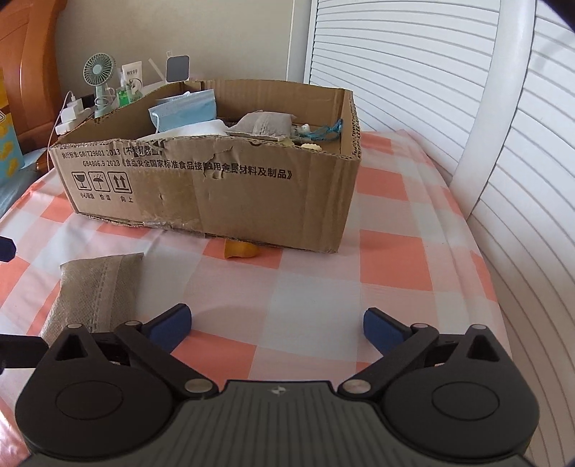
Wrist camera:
Q: which of pixel 93,293 and pixel 234,135 does the camera see from farther away
A: pixel 234,135
Q: Is pixel 382,140 more remote from the camera than pixel 344,274?
A: Yes.
Q: Which is nearer in depth, pixel 176,130 or pixel 216,138?
A: pixel 216,138
